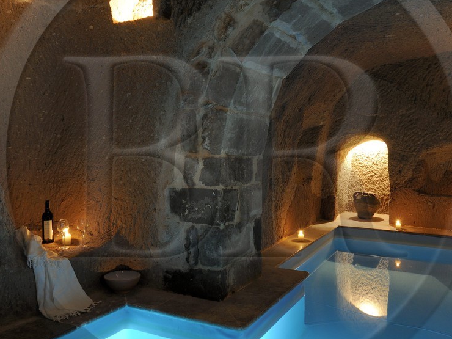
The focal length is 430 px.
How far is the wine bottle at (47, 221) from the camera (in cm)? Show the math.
Edges: (47, 200), (47, 243)
True size ≈ 31.8 cm
Apparent size = 243 - 200 = 43 px
Distance = focal length * true size / apparent size = 430 * 31.8 / 43 = 318.0 cm
